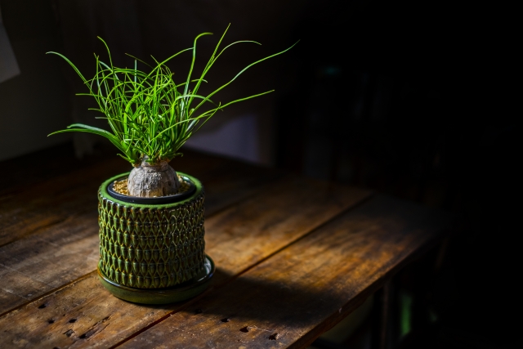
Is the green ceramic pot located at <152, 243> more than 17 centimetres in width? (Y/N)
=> N
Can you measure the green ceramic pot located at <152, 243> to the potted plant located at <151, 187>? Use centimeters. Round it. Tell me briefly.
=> Looks like 7 centimetres.
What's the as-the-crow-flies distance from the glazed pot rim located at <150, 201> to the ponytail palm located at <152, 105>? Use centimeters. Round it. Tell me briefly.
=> Estimated: 13 centimetres.
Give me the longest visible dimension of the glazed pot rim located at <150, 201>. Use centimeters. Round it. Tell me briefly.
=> 12 centimetres, roughly.
